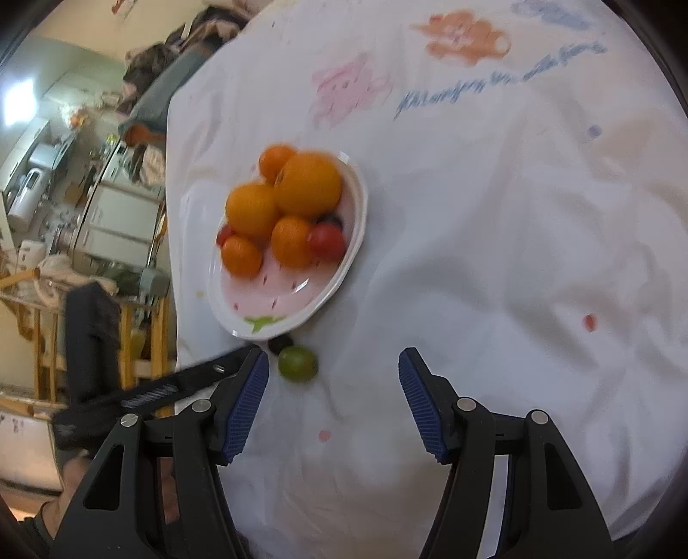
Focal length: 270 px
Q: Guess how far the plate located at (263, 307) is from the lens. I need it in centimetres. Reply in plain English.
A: The range from the camera to the plate located at (263, 307) is 25 centimetres.
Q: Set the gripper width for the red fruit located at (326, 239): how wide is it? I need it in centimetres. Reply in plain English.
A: A grasp on the red fruit located at (326, 239) requires a jaw opening of about 3 centimetres.
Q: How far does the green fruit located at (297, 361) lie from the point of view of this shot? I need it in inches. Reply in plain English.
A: Seen from the camera, the green fruit located at (297, 361) lies at a depth of 8 inches.
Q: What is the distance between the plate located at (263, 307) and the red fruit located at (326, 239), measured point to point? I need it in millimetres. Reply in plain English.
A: The plate located at (263, 307) and the red fruit located at (326, 239) sit about 97 millimetres from each other.
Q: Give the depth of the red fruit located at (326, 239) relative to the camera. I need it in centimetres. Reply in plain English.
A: The camera sees the red fruit located at (326, 239) at a depth of 19 centimetres.
